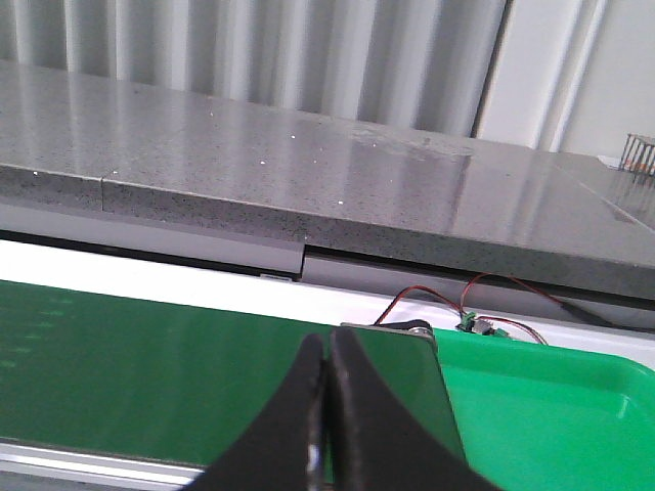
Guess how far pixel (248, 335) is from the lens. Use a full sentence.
Seen from the camera, pixel (248, 335) lies at a depth of 37.4 cm.
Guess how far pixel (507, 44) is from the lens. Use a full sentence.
Seen from the camera, pixel (507, 44) lies at a depth of 102.5 cm.
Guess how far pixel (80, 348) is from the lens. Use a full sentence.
Seen from the camera, pixel (80, 348) lies at a depth of 33.4 cm.
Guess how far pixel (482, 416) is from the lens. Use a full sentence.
Seen from the camera, pixel (482, 416) lies at a depth of 42.9 cm.
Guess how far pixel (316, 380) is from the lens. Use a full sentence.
Seen from the camera, pixel (316, 380) lies at a depth of 8.9 cm.
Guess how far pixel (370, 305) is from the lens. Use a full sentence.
Seen from the camera, pixel (370, 305) lies at a depth of 57.2 cm.
